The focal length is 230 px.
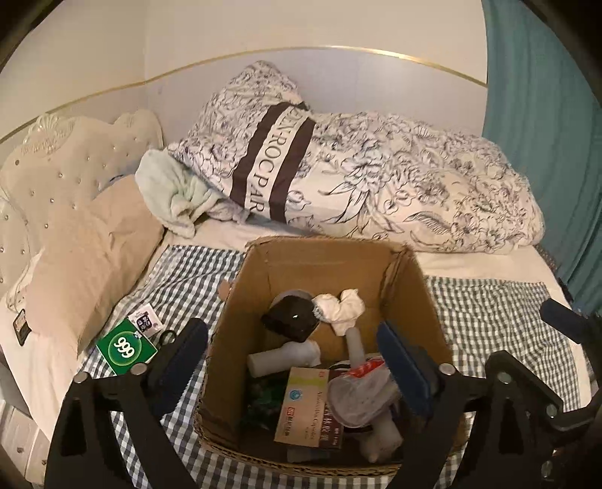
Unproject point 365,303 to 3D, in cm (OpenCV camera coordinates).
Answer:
(12.8, 7.8, 38.2)

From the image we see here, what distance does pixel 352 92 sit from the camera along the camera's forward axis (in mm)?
888

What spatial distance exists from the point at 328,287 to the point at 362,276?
2.26 inches

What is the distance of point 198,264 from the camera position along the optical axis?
494 millimetres

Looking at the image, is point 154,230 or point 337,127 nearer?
point 154,230

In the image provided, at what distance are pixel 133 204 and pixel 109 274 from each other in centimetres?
23.5

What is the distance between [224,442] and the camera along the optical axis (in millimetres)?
170

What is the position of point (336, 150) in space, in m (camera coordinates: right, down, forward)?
(0.099, -0.241, 0.472)

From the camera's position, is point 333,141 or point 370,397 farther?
point 333,141

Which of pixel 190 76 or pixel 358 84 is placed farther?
pixel 190 76

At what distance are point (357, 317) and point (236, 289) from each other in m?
0.190

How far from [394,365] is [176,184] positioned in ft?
2.121

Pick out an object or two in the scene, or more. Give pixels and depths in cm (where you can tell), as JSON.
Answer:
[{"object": "beige pillow", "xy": [93, 260], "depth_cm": 36.3}, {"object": "small white sachet", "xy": [144, 324], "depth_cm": 35.9}, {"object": "white tube", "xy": [281, 359], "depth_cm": 28.0}, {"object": "cardboard box", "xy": [324, 260], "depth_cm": 32.9}, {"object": "clear plastic-wrapped pack", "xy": [361, 393]}, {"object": "black ring", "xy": [167, 337]}]

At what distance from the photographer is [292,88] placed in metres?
0.657

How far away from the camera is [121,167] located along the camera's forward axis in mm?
966

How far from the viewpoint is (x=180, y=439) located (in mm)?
217

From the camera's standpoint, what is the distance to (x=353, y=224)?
1.574 feet

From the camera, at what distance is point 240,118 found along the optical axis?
0.542 m
